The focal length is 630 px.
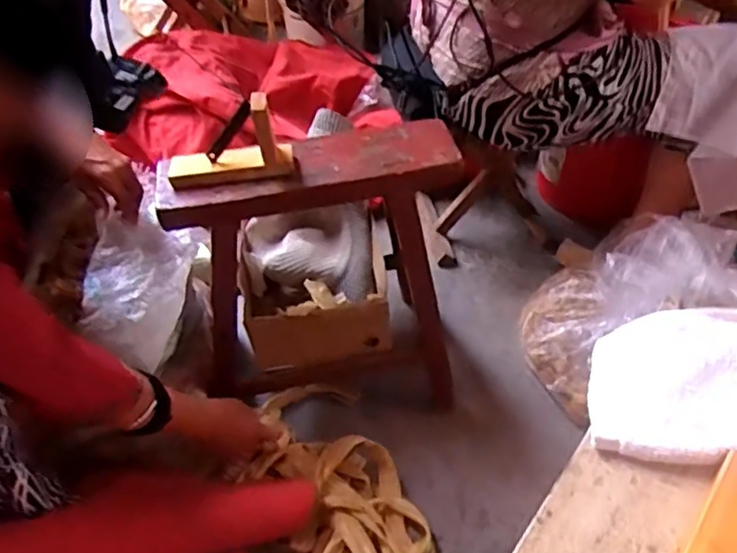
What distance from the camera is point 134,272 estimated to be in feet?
2.736

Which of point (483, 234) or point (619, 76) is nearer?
point (619, 76)

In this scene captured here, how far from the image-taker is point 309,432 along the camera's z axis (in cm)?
100.8

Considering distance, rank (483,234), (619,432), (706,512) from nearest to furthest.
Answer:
(706,512) < (619,432) < (483,234)

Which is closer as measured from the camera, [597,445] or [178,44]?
[597,445]

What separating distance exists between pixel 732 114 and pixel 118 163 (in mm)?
926

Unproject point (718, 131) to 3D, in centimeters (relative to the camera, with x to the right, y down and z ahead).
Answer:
(55.4, -23.0, 100.8)

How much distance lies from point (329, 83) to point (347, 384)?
0.735 m

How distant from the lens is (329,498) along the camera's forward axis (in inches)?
34.89

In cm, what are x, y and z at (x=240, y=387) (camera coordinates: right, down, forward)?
(-19.3, 16.7, 94.7)

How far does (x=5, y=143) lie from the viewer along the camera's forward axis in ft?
2.561

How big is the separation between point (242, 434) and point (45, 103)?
49.0 centimetres

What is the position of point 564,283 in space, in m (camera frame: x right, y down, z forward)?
(0.344, 0.013, 1.112)

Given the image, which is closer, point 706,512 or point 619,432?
point 706,512

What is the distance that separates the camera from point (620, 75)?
97.9 centimetres

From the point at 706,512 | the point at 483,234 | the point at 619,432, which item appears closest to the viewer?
the point at 706,512

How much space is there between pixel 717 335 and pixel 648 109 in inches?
23.19

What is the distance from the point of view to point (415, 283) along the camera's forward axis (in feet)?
2.997

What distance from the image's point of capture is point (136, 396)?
729mm

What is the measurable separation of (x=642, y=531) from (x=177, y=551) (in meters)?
0.529

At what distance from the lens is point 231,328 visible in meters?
0.899

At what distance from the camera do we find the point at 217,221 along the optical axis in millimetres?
788

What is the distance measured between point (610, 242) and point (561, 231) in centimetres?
23.6
